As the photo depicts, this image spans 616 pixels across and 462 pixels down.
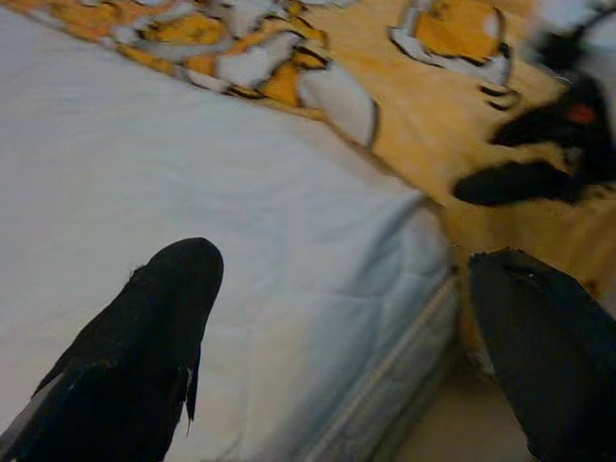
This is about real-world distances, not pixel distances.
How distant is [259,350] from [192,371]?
19.4 centimetres

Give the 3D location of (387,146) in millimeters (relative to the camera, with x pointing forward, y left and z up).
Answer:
(343, -68, 75)

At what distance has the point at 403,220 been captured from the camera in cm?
34.0

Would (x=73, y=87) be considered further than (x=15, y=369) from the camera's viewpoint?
Yes

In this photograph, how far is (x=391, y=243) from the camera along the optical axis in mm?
329

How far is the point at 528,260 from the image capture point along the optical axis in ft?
0.281

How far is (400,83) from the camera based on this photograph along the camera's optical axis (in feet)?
1.331

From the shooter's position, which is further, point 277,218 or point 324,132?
point 324,132

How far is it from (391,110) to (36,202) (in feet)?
1.133

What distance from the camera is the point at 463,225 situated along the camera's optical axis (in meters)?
0.350

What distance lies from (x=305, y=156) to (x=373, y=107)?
7.8 centimetres

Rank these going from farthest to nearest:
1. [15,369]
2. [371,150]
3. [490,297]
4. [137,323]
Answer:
[371,150] → [15,369] → [490,297] → [137,323]

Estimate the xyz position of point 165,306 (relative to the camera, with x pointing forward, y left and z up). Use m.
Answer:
(0.070, 0.026, -0.013)

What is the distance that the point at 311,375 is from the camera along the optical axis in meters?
0.275

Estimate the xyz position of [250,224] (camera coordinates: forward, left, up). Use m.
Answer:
(0.330, 0.050, 0.006)

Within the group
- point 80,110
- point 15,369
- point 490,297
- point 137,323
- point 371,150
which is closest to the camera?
point 137,323

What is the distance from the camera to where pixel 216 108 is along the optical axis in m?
0.439

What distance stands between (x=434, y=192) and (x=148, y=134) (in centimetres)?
30.4

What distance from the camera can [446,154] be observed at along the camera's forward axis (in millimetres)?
339

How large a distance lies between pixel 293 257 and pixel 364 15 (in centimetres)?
39.6

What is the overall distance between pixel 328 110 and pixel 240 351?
0.792 feet

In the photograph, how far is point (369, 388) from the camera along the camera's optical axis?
332 mm

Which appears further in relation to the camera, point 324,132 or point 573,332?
point 324,132
